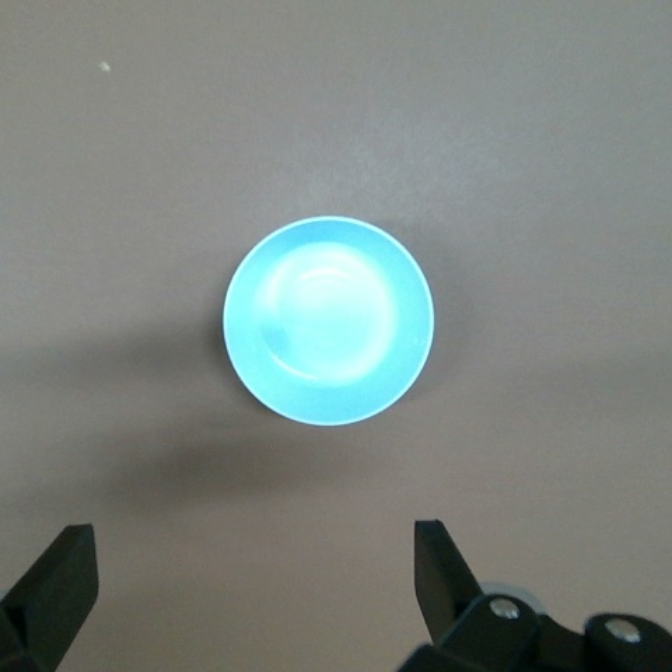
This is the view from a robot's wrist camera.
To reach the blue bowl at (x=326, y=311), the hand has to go right.
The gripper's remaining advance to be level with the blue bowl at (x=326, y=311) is 0.19 m.
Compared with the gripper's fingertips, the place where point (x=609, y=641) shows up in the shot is lower.
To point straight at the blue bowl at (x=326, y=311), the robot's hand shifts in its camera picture up.
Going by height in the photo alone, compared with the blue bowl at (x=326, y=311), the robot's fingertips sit lower.
